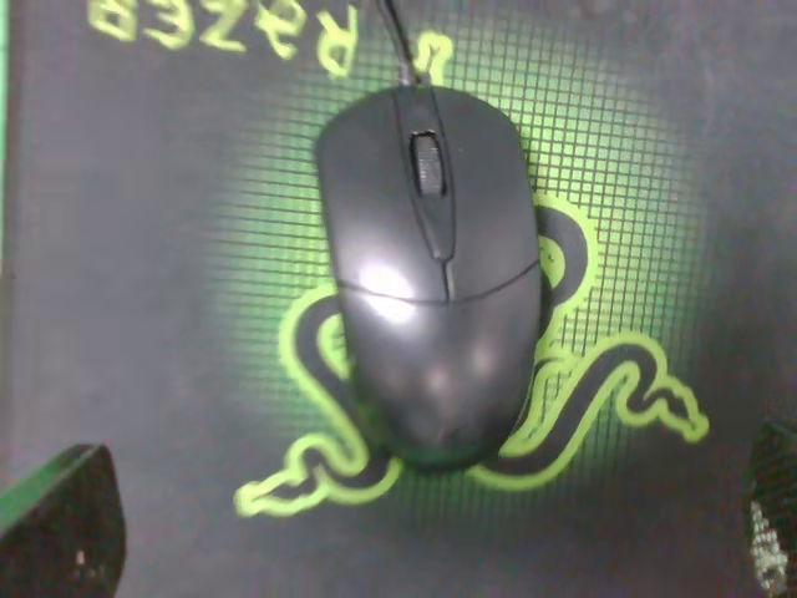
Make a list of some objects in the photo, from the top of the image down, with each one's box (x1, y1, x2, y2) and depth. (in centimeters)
- black green mouse pad: [7, 0, 797, 597], 22.4 cm
- black computer mouse: [316, 86, 542, 470], 20.2 cm

